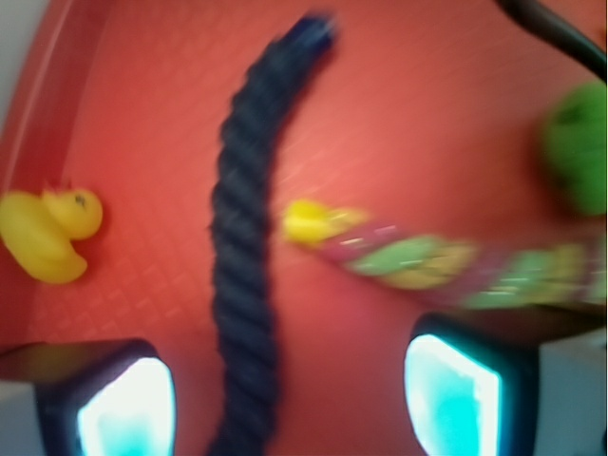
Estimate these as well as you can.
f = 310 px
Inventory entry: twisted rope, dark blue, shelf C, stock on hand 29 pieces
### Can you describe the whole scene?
A dark twisted rope runs down a red tray, with a multicoloured twisted rope to its right and a small yellow duck to its left. A round green object sits near the right edge, and part of a black cable-like thing crosses the top right corner. Two gripper fingers with glowing cyan tips reach in from the bottom.

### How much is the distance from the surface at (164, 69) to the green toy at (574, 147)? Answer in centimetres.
13.0cm

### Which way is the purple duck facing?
The duck is yellow, not purple, and it faces right.

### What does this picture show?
It shows a few colourful objects, including two twisted ropes and a toy duck, on a red surface in front of a gripper.

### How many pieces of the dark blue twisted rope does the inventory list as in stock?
29 pieces

